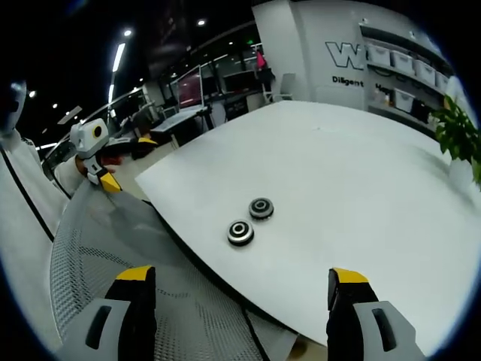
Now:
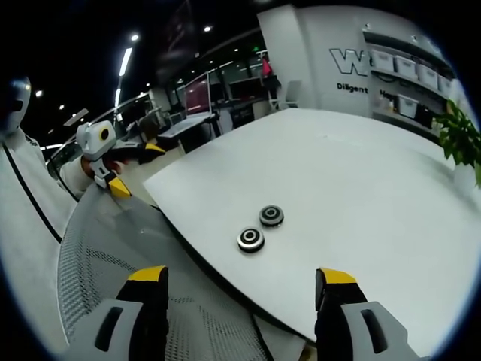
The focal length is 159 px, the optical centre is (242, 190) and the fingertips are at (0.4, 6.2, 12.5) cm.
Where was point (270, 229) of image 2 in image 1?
[259, 221]
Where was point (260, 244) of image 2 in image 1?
[249, 237]
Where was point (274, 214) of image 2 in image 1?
[264, 207]
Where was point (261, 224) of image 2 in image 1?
[251, 217]
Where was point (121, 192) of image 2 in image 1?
[112, 187]
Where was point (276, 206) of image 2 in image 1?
[266, 198]
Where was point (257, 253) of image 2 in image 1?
[246, 247]
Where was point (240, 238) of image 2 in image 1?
[230, 231]
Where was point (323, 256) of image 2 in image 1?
[316, 251]
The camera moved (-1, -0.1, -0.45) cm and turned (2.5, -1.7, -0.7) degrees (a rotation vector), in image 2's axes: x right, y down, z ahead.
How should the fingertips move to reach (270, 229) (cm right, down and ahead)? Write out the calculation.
Match in image 1: (259, 221)
Lens distortion: small
Without the rotation = (259, 221) rotated by (-2.5, 1.7, 0.7) degrees = (264, 229)
Parallax in x = 264 − 270 = -6 px, too small to triangulate
Estimated depth ≈ 26.6 cm
Right of the camera = (x − centre x) × depth ÷ focal length = (270 − 242) × 26.6 ÷ 159 = 4.7 cm
Down from the camera = (y − centre y) × depth ÷ focal length = (229 − 190) × 26.6 ÷ 159 = 6.5 cm
From the fingertips = (right, down, depth) − fingertips = (4.7, 6.5, 26.6) − (0.4, 6.2, 12.5) = (4.3, 0.3, 14.1) cm
Would the fingertips close on that exact spot? no
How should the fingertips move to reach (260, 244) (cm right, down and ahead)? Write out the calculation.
Match in image 1: (249, 237)
Lens distortion: small
Without the rotation = (249, 237) rotated by (-2.5, 1.7, 0.7) degrees = (253, 245)
Parallax in x = 253 − 260 = -7 px, too small to triangulate
Estimated depth ≈ 23.0 cm
Right of the camera ≈ 2.7 cm
Down from the camera ≈ 8.1 cm
From the fingertips = (right, down, depth) − fingertips = (2.7, 8.1, 23.0) − (0.4, 6.2, 12.5) = (2.3, 1.9, 10.5) cm
Would the fingertips close on that exact spot? no
